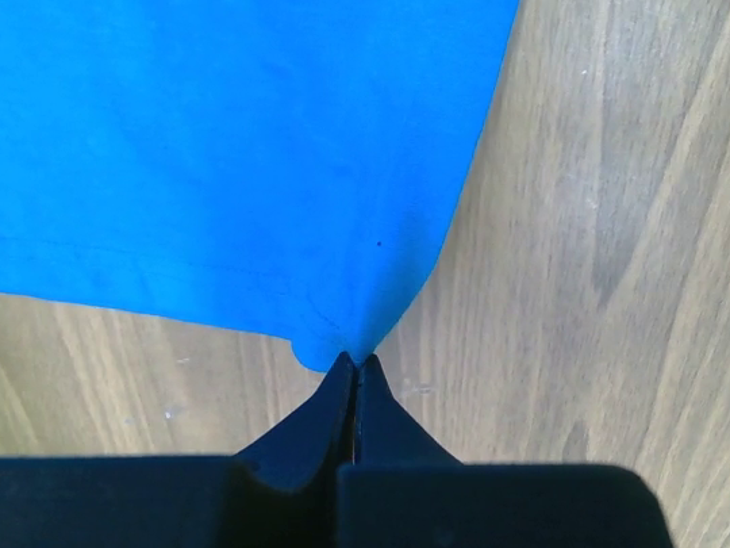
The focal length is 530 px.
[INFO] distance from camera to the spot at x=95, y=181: 7 in
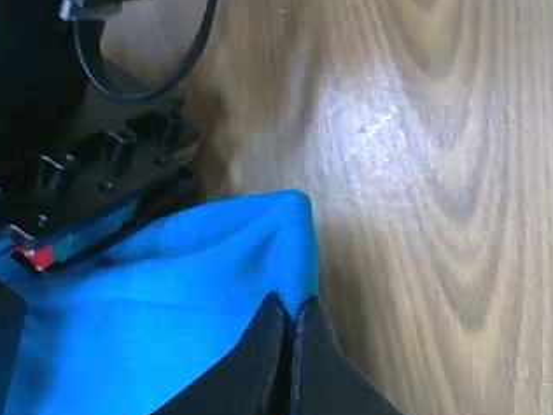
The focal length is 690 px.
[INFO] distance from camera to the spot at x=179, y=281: 7 in
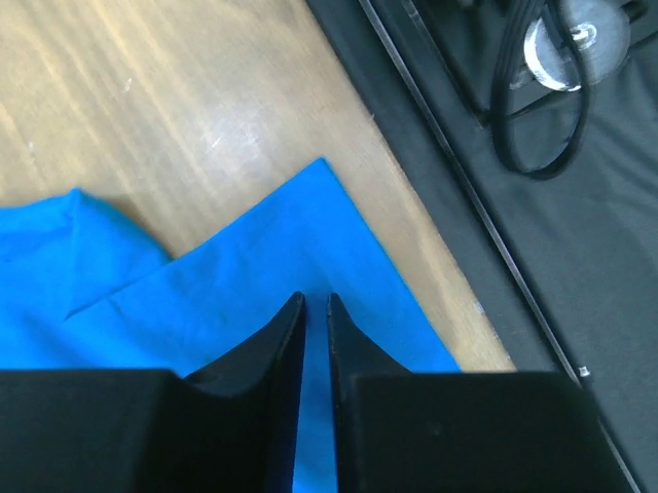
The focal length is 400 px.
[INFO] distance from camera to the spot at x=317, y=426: 6 in
